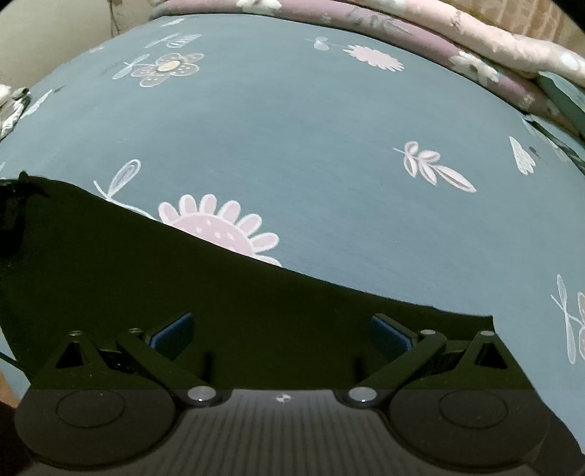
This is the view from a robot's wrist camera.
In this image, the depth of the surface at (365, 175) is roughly 29.4 cm.
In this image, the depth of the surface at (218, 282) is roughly 21.0 cm.
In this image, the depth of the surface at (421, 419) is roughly 4.4 cm.
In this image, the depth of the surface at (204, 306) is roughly 20.2 cm.
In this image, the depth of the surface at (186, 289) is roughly 20.7 cm.
